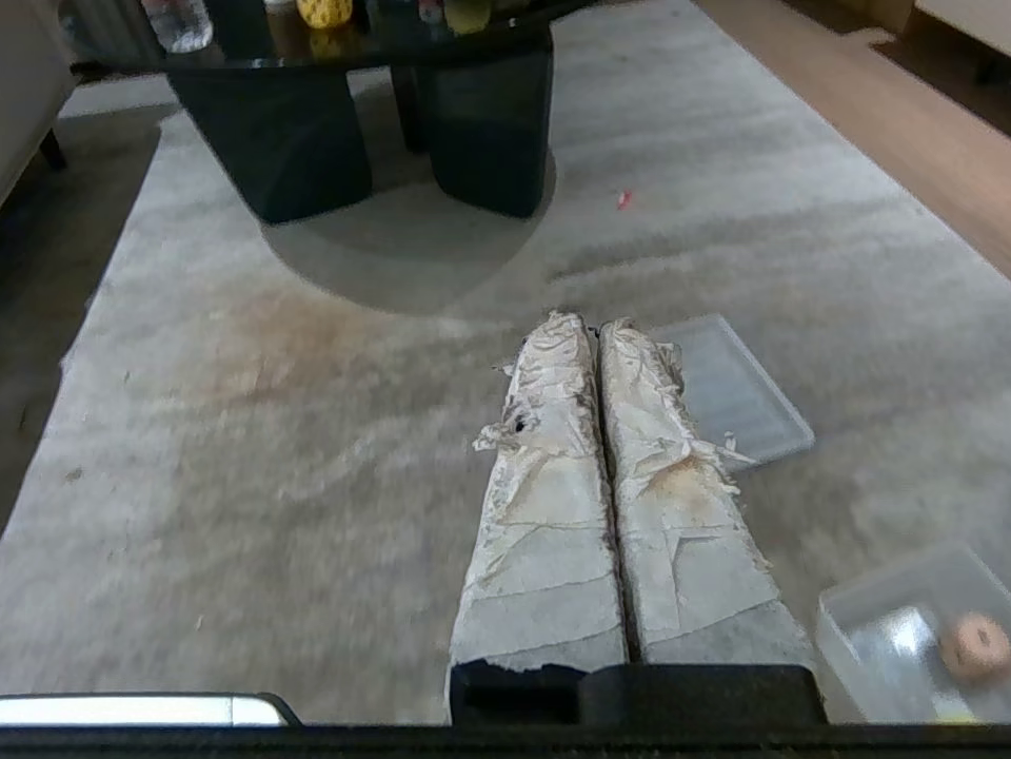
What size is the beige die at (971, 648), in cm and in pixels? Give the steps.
Real size ≈ 6.4 cm
Edge pixels: (942, 661), (1006, 633)
Apparent size = √((1006 − 942)² + (661 − 633)²) = 70 px
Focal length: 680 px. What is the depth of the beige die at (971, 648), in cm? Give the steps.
Depth = focal length × real size ÷ apparent size = 680 × 6.4 ÷ 70 = 62.2 cm
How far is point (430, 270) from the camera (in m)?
1.204
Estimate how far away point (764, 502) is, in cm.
83.3
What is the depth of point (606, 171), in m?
1.396
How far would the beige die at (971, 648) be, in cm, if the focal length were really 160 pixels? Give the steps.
Depth = focal length × real size ÷ apparent size = 160 × 6.4 ÷ 70 = 14.6 cm
